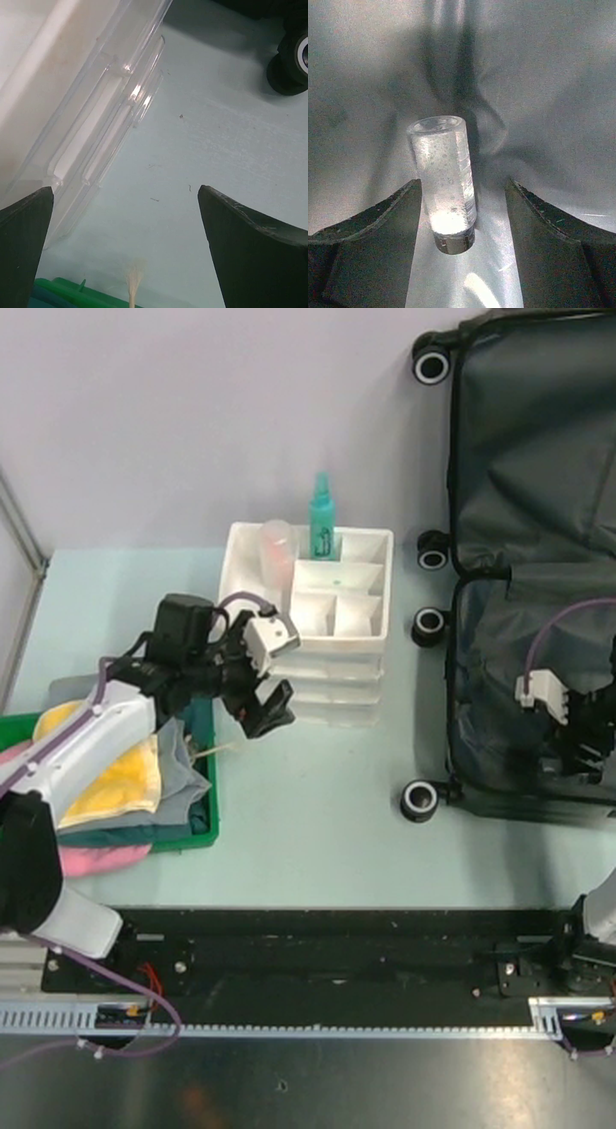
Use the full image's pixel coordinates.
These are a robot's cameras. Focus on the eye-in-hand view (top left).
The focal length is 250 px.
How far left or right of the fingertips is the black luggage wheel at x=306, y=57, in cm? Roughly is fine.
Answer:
18 cm to the right, more or less.
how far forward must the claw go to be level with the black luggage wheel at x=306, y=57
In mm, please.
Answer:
It's 157 mm.
